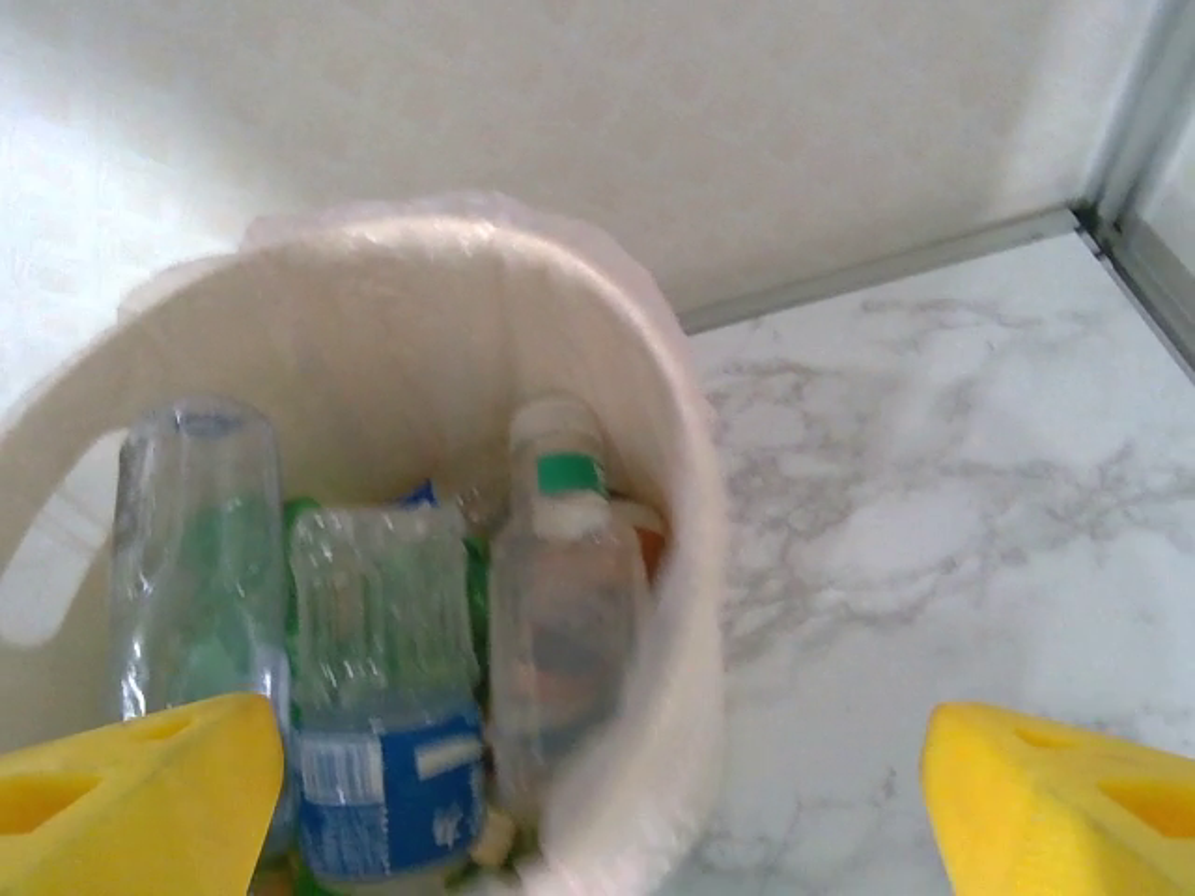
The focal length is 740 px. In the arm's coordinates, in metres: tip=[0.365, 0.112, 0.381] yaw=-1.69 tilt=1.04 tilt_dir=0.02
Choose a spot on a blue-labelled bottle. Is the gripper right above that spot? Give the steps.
Blue-labelled bottle: at (383, 749)
Going straight down, the gripper lands at: (766, 894)
Error right in the image ≈ -0.103 m
Error up in the image ≈ 0.030 m
Image right, in the arm's axes = (cos(yaw), sin(yaw)) = (cos(-1.69), sin(-1.69)) = (-0.119, -0.993)
Image up, in the arm's axes = (-sin(yaw), cos(yaw)) = (0.993, -0.119)
Move = error right × image right + error up × image up = -0.103 × (-0.119, -0.993) + 0.030 × (0.993, -0.119) = (0.042, 0.099) m
Goal = tip + move = (0.365, 0.112) + (0.042, 0.099) = (0.407, 0.211) m
Length of the move = √(0.042² + 0.099²) = 0.108 m
Lined up (within 0.02 m)? 0.108 ≥ 0.02, so no
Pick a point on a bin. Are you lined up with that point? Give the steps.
Bin: at (376, 308)
Going straight down, the gripper lands at: (766, 894)
Error right in the image ≈ -0.123 m
Error up in the image ≈ 0.201 m
Image right, in the arm's axes = (cos(yaw), sin(yaw)) = (cos(-1.69), sin(-1.69)) = (-0.119, -0.993)
Image up, in the arm's axes = (-sin(yaw), cos(yaw)) = (0.993, -0.119)
Move = error right × image right + error up × image up = -0.123 × (-0.119, -0.993) + 0.201 × (0.993, -0.119) = (0.214, 0.098) m
Goal = tip + move = (0.365, 0.112) + (0.214, 0.098) = (0.579, 0.210) m
Length of the move = √(0.214² + 0.098²) = 0.235 m
Lined up (within 0.02 m)? 0.235 ≥ 0.02, so no
